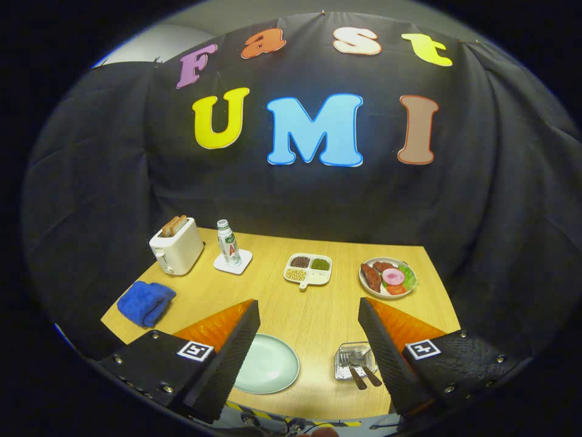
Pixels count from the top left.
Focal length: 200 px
The holder near (x=354, y=360) has a depth from the camera of 318 mm.
Of the table near (x=307, y=315) and the spot at pixel (x=260, y=217), the more remote from the camera is the spot at pixel (x=260, y=217).
Along the camera's viewing axis, the plate near (x=268, y=366) is 340 mm out.
Straight-line distance, the plate near (x=268, y=366) to the toaster near (x=177, y=246): 554 mm.
The camera sees the toaster near (x=177, y=246) at a depth of 651 mm.
From the viewpoint of this photo, the spot at pixel (x=306, y=351) is 384 mm away.
A straight line from the holder near (x=354, y=360) to the table near (x=307, y=315) would be 211 mm long.
